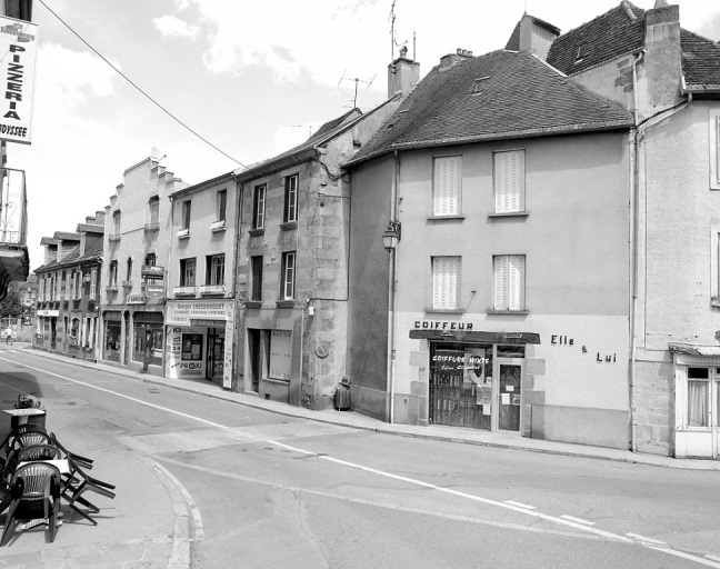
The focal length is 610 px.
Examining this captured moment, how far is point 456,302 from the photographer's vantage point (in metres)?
18.2

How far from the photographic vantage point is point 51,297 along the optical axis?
49.8 m

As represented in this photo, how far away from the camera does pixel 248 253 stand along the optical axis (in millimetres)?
25516

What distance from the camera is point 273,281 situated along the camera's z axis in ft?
77.8

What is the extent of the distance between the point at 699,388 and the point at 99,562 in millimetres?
14079

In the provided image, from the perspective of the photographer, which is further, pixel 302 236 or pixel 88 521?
pixel 302 236

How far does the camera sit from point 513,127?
17375mm

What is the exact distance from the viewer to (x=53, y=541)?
22.2 ft

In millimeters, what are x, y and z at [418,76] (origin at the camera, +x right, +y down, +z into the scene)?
(2413, -8616, 25234)

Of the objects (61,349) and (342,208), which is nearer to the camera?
(342,208)

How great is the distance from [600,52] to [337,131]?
9.10 meters

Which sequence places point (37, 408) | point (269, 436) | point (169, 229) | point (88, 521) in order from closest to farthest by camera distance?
point (88, 521) → point (37, 408) → point (269, 436) → point (169, 229)

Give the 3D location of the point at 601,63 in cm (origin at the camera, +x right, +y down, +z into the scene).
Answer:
(676, -617, 1708)

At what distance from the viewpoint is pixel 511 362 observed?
1720 cm

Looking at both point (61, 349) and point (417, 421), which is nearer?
point (417, 421)

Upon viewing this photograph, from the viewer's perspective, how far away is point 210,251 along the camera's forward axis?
2842cm

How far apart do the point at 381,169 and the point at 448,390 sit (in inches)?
298

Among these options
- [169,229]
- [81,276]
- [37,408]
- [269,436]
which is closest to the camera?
[37,408]

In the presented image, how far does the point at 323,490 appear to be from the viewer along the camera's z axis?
33.1 feet

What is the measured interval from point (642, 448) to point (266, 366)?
46.3 feet

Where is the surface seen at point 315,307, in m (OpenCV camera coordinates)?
(-1.57, 0.79, 21.25)

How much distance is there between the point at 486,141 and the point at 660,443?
30.6 feet

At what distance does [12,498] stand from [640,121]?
15.7m
